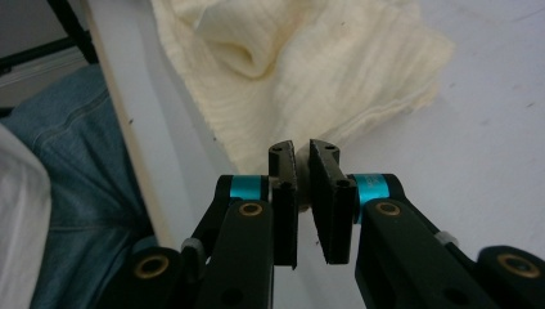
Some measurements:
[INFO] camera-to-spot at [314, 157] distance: 10.1 cm
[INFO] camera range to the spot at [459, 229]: 13.7 cm
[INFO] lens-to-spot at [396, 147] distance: 16.2 cm
